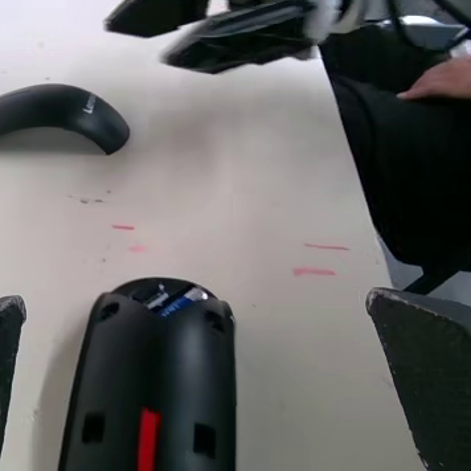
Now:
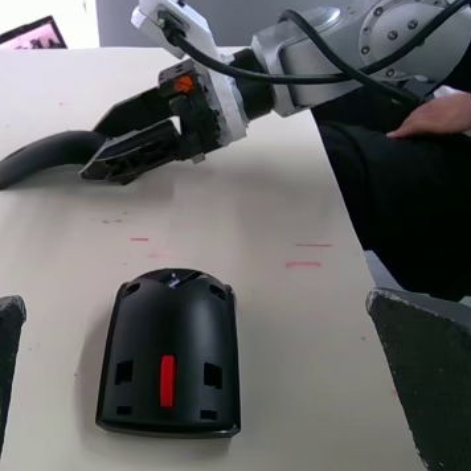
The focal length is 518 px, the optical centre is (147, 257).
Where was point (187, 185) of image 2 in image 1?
[182, 159]
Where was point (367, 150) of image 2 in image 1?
[375, 111]
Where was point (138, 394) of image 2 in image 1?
[110, 462]
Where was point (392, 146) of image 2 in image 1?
[403, 109]
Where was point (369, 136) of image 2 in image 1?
[380, 97]
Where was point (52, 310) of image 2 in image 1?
hidden
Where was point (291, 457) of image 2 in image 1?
out of view
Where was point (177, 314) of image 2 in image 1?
[164, 352]
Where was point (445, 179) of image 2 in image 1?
[454, 148]
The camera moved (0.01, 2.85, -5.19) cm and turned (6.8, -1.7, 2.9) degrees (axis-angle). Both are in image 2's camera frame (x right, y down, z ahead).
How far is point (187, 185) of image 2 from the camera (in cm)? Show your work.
Match in image 1: (182, 159)
Lens distortion: small
Corrected for the turn = (182, 159) rotated by (-6.8, 1.7, -2.9) degrees = (193, 219)
Parallax in y = 219 - 185 = 34 px
Pixels from centre = 219 - 257 = -38 px
Depth = (focal length × move down - pixels from centre × move ahead) / parallax = (518 × 2.85 - (-38) × (-5.19)) / 34 = (1476.3 - 197.22) / 34 = 1279.08 / 34 = 37.6 cm
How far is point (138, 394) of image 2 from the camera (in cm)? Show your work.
Match in image 1: (110, 462)
Lens distortion: small
Corrected for the turn = (110, 462) rotated by (-6.8, 1.7, -2.9) degrees = (136, 538)
Parallax in y = 538 - 394 = 144 px
Pixels from centre = 538 - 257 = 281 px
Depth = (focal length × move down - pixels from centre × move ahead) / parallax = (518 × 2.85 - 281 × (-5.19)) / 144 = (1476.3 - (-1458.39)) / 144 = 2934.69 / 144 = 20.4 cm
